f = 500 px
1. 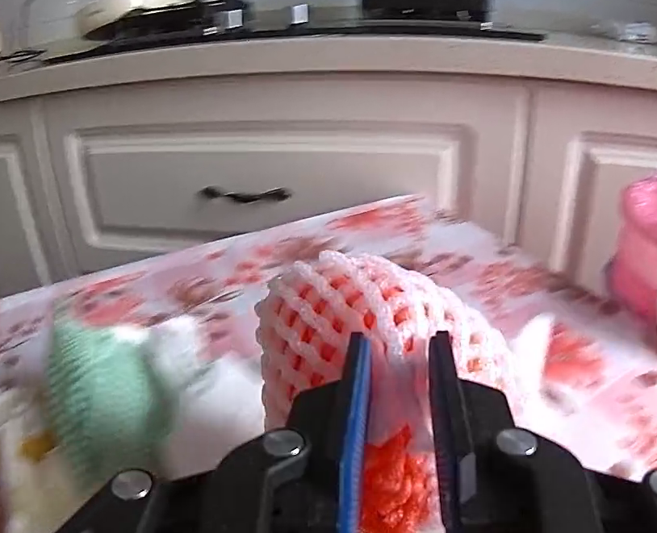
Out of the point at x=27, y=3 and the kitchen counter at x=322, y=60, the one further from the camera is the point at x=27, y=3.
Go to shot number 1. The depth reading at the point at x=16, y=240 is 84.4 cm.
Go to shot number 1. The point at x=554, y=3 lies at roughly 92.8 cm from the camera.
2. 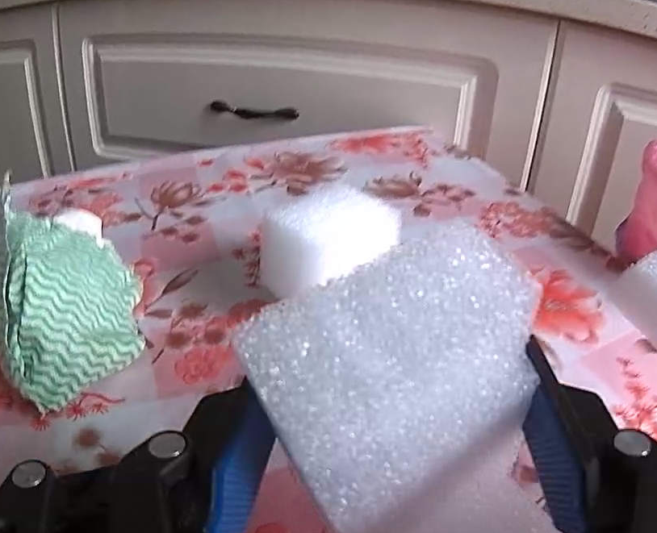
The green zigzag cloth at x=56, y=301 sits 22.4 cm from the camera.
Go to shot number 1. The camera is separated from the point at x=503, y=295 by 41.6 cm.
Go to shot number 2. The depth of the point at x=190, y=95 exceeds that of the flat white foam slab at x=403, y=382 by 56.6 cm.
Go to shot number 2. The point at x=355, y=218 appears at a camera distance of 27.2 cm.
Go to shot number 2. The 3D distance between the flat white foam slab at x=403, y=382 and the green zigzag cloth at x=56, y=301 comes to 20.2 cm.
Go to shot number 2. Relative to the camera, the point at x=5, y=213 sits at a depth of 23.4 cm.
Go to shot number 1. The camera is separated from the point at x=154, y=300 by 44.0 cm.
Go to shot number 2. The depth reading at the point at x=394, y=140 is 53.9 cm.
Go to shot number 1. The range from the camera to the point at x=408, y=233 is 53.2 cm.
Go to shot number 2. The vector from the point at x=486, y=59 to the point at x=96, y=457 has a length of 53.7 cm.
